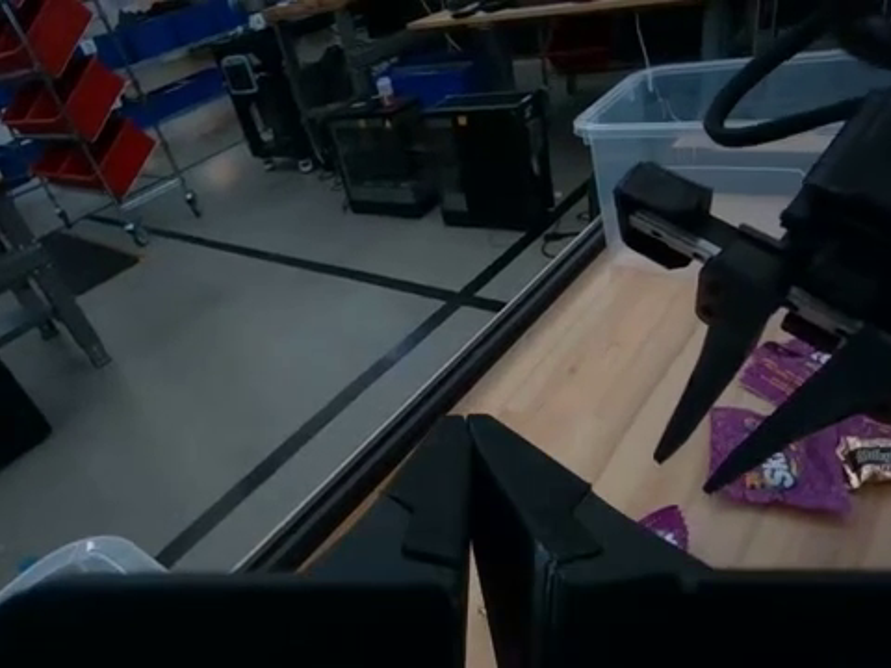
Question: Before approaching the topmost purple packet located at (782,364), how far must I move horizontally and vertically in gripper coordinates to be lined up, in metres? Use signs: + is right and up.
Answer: (+0.256, -0.106)

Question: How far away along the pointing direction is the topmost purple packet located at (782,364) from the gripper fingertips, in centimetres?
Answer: 29.5

